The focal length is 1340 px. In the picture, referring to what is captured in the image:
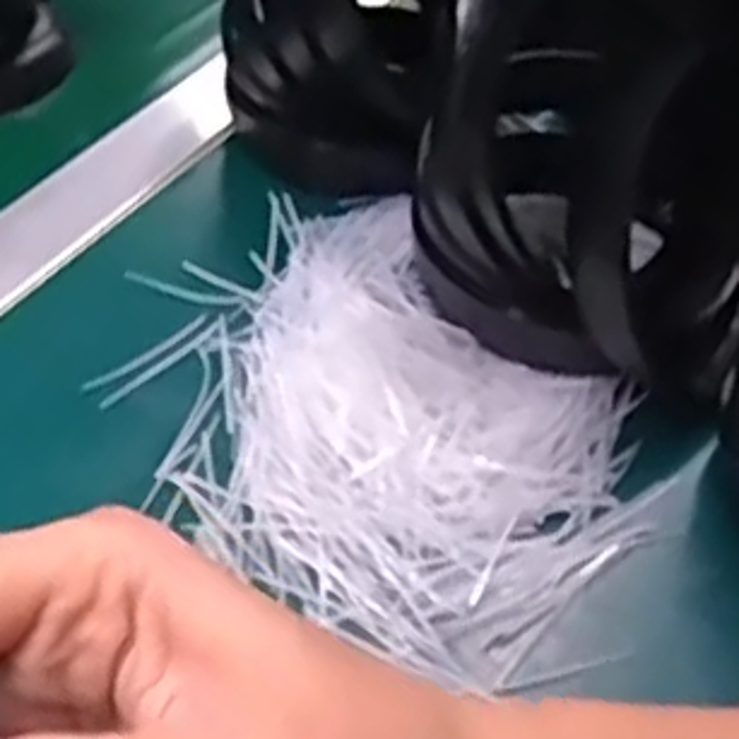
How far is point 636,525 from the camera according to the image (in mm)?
427

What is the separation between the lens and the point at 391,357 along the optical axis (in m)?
0.457

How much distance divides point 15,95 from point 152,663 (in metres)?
0.453

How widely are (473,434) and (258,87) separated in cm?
17.4

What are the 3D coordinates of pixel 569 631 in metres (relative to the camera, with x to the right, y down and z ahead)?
(0.058, 0.077, 0.396)

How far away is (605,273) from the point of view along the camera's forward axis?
42.2 cm

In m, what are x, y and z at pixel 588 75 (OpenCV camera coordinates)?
(0.082, -0.110, 0.501)

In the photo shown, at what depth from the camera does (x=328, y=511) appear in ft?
1.359

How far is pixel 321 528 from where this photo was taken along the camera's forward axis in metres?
0.410

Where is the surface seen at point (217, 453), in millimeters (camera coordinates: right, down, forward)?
(-49, 27, 431)

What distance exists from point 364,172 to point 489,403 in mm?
130

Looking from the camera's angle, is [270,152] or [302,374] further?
[270,152]

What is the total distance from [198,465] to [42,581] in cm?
23.6

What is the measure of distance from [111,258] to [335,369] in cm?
10.7

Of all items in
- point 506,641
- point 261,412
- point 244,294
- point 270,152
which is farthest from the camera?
point 270,152

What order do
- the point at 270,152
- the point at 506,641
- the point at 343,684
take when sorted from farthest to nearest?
the point at 270,152, the point at 506,641, the point at 343,684

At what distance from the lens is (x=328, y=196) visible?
0.537 metres

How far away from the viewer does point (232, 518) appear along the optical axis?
41.1 centimetres

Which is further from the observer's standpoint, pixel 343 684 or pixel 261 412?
pixel 261 412

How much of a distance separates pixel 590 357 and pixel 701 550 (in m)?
0.074

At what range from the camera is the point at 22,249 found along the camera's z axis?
1.676ft

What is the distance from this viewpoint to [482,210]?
435mm

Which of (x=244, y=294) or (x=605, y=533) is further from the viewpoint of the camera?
(x=244, y=294)
